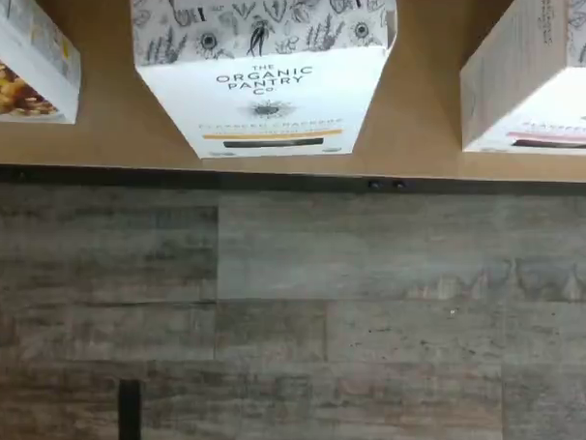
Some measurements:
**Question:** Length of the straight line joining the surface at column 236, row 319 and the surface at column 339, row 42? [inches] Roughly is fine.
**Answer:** 12 inches

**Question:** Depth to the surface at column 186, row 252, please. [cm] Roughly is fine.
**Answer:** 52 centimetres

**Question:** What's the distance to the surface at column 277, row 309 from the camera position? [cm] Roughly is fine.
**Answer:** 51 centimetres

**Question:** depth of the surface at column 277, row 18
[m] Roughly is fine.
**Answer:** 0.27 metres

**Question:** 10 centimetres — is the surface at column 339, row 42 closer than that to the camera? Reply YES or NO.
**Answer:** NO

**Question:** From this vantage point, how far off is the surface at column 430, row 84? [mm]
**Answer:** 462 millimetres

